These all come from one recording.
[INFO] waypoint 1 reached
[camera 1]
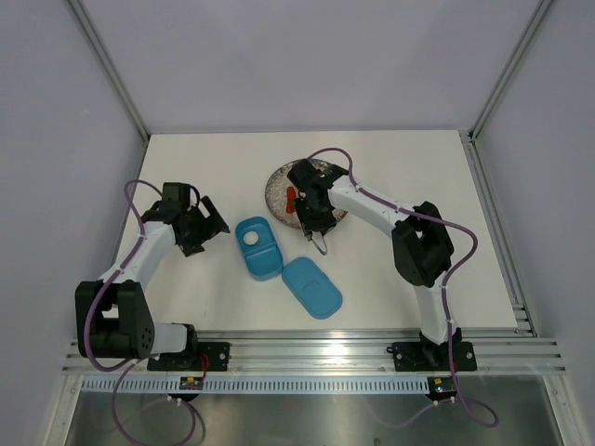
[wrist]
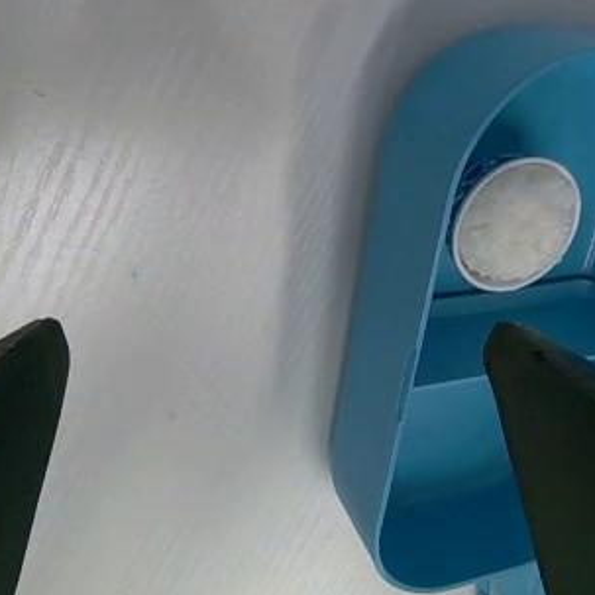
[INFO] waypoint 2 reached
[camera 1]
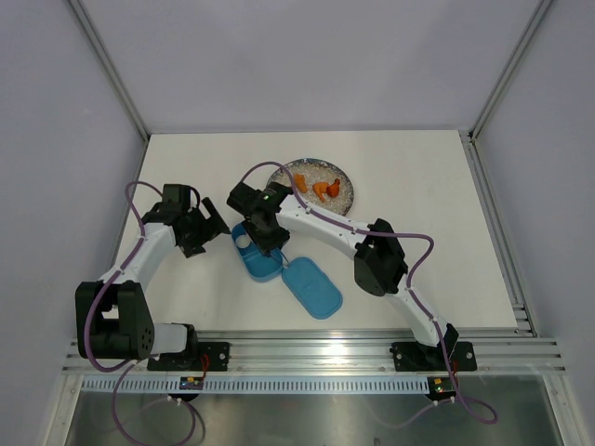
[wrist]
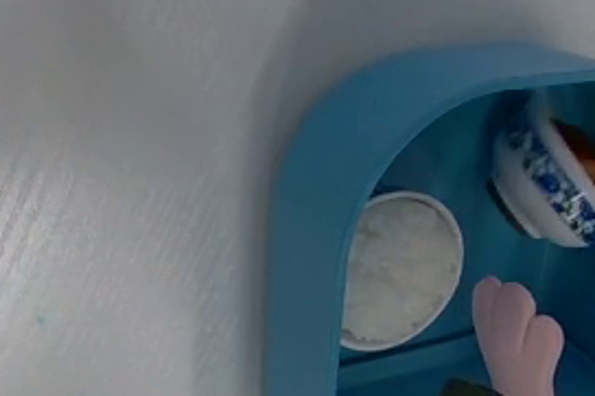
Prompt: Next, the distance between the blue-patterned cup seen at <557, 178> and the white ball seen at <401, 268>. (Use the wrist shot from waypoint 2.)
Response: I'd say 1.8 inches.

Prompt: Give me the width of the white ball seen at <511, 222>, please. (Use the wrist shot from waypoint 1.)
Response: roughly 1.6 inches

